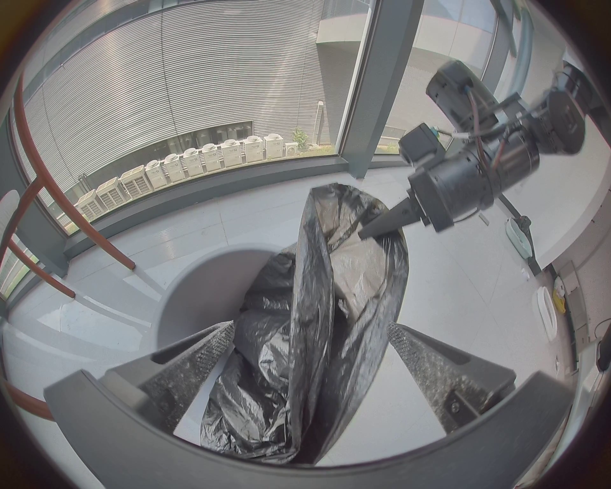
* **estimated depth of the spot at pixel 179,128 (meters):** 0.397
* **Distance (the spot at pixel 246,184, the spot at pixel 157,279) (meters):** 0.462
* **the spot at pixel 264,193 observed depth (meters):** 0.636
* **nearest to cam (the spot at pixel 246,184|the spot at pixel 442,309):** spot at pixel 442,309
* **less depth (the spot at pixel 242,126 vs the spot at pixel 187,254):** spot at pixel 187,254
* **distance between the spot at pixel 442,309 and the spot at pixel 242,126 (meters):** 0.959
* **est. distance the spot at pixel 264,193 to the spot at pixel 187,254 (meters):** 0.365
